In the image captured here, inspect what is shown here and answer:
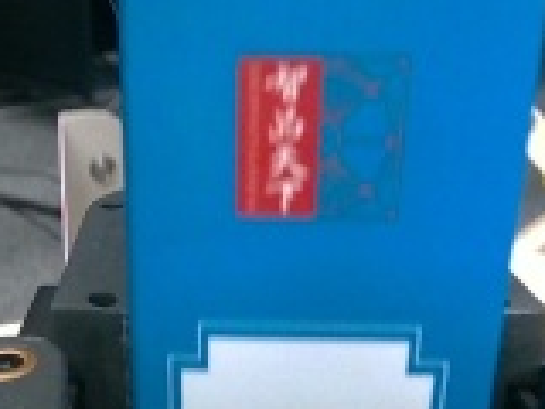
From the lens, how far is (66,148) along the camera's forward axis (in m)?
0.24

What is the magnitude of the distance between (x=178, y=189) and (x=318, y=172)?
12 mm

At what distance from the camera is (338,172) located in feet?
0.20

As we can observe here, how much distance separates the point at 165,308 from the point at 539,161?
0.920ft

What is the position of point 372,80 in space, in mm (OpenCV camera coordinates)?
(8, -10, 60)

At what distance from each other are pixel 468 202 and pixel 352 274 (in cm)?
1.1

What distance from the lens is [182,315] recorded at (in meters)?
0.07

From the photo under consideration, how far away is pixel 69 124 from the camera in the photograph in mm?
240

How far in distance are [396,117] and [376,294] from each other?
16mm

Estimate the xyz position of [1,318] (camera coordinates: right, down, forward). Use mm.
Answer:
(-481, 202, 1269)

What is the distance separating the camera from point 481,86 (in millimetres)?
60

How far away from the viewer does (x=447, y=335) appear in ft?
0.22

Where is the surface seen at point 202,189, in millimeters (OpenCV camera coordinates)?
(-6, -1, 62)

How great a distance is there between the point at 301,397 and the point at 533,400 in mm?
27

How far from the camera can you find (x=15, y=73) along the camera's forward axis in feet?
6.06

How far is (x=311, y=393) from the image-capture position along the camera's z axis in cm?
6.9

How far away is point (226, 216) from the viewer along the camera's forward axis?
6.3 cm
